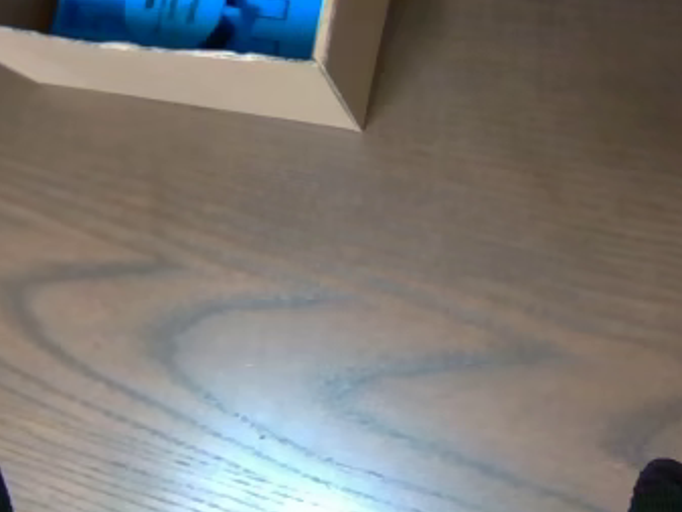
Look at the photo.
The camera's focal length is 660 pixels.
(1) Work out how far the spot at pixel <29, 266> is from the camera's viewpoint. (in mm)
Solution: 363 mm.
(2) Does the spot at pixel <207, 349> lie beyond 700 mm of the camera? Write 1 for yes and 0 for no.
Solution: 0
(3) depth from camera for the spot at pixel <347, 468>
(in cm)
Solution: 32.6 cm.
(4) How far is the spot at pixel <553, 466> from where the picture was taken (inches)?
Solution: 12.2 in.
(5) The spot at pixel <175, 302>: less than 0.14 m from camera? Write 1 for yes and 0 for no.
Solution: 0
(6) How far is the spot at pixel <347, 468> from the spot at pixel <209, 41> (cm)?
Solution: 22.3 cm.
